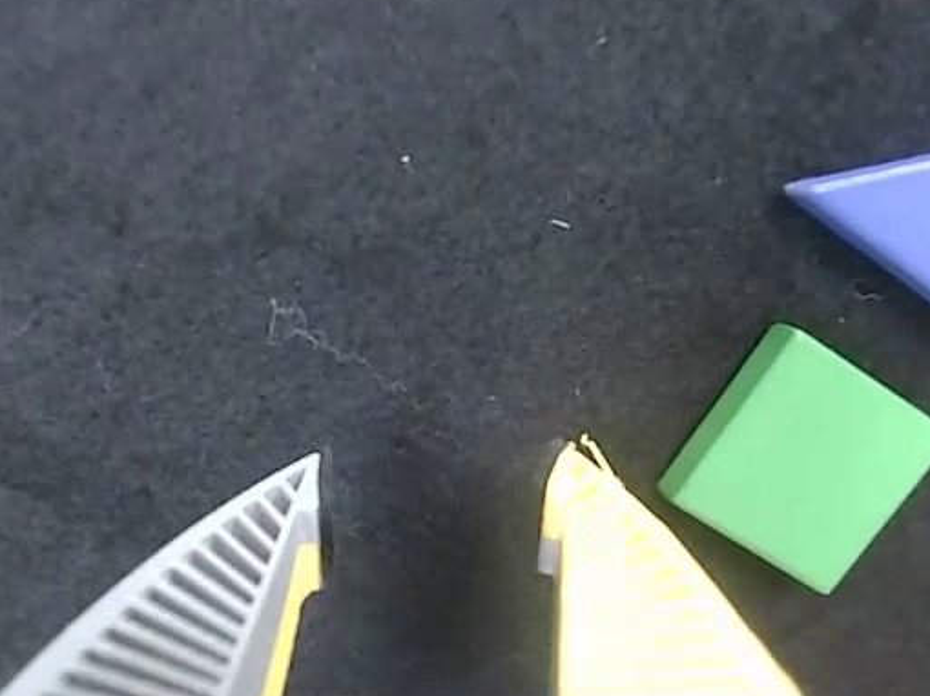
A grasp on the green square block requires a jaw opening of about 3 centimetres.
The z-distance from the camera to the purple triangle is 13 centimetres.
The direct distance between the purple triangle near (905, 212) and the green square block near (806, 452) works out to 4 centimetres.
